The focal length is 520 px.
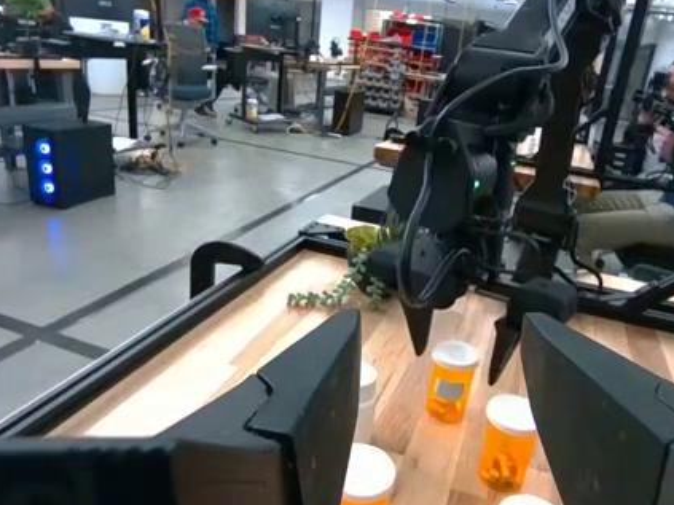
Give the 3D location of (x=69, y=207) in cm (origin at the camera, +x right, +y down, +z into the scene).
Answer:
(-176.0, -29.7, 365.9)

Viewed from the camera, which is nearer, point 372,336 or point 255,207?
point 372,336

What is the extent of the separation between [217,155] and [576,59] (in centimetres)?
494.4

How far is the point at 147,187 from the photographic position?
13.679 ft

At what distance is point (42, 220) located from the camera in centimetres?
341.1

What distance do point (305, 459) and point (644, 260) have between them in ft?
7.082

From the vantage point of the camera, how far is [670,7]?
4.014 m

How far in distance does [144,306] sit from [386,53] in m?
3.779

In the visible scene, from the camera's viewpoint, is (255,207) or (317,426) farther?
(255,207)

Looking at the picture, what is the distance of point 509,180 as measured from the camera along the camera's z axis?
398mm

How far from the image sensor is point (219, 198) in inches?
159.21

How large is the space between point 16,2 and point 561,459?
436.4 centimetres

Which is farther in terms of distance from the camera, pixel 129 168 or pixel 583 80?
pixel 129 168

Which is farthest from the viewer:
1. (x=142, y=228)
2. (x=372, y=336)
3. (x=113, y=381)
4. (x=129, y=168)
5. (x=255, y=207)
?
(x=129, y=168)

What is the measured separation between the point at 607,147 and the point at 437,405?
1695 millimetres

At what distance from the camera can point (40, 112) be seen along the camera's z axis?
3793 millimetres

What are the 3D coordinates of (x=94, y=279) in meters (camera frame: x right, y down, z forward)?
(-1.196, 0.135, 2.739)

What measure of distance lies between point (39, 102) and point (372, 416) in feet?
13.915

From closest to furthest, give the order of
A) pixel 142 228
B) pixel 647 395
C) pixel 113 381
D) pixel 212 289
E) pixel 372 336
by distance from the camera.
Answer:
1. pixel 647 395
2. pixel 113 381
3. pixel 372 336
4. pixel 212 289
5. pixel 142 228

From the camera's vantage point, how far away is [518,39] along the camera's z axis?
426mm

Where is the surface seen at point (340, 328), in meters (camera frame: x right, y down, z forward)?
(0.001, 0.014, 0.097)

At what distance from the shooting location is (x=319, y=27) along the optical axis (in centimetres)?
549.9

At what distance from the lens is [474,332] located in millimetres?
657
